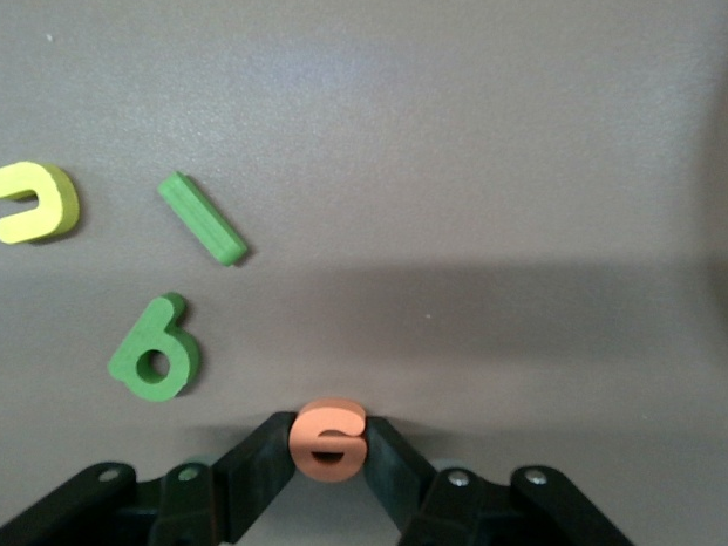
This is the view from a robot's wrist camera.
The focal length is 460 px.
Operator: Determine whether pixel (203,484) or pixel (335,39) is closer to the camera.
Robot: pixel (203,484)
Operator: Pixel (335,39) from pixel (158,263), distance (mm)? Leave out the unit.
Robot: 89
Operator: Where along the depth axis is pixel (117,121), counting from the camera (mm)? Leave out the unit.
Robot: 141
Operator: Depth estimate for pixel (462,403), please. (in mm) Leave out the unit.
Robot: 146
Operator: How far is pixel (691,233) to pixel (203,484) (mm)? Leave out the unit.
Robot: 152
Operator: I'd like the distance from the camera to pixel (337,123). (in mm) Leave out the unit.
Robot: 138
